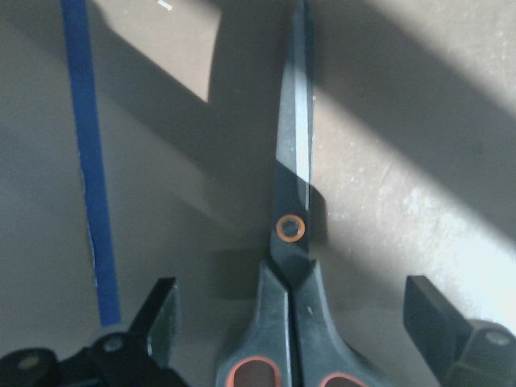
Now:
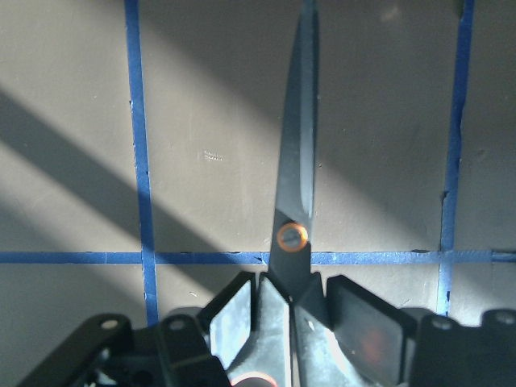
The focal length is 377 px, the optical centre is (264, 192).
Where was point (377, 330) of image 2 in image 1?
moved
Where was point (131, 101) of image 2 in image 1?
out of view
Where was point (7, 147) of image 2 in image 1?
out of view
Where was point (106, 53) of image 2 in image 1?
out of view
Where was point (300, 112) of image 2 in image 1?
moved
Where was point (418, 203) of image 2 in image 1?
out of view
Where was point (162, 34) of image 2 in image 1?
out of view
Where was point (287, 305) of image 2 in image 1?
moved
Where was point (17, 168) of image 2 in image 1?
out of view
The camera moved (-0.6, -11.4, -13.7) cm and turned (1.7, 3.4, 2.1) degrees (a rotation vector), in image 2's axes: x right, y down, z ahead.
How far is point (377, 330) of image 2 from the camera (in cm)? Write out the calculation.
In image 1: it moved, so can't triangulate
Depth: about 11.1 cm
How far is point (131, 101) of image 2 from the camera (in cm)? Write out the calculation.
In image 1: out of view, so can't triangulate
Depth: about 28.2 cm
